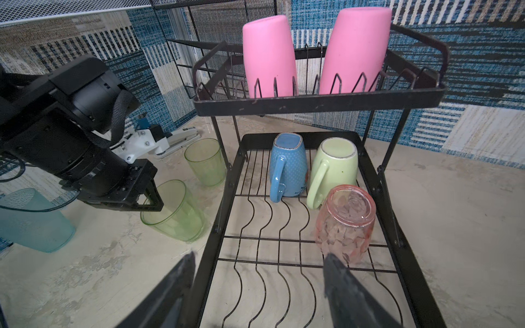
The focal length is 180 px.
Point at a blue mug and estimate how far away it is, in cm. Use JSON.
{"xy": [288, 166], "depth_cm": 35.1}
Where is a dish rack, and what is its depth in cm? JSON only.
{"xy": [247, 194], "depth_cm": 41.6}
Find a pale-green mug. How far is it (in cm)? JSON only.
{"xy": [334, 165], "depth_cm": 30.6}
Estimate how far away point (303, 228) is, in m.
0.345
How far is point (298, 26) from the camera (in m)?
0.497
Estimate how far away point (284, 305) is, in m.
0.271
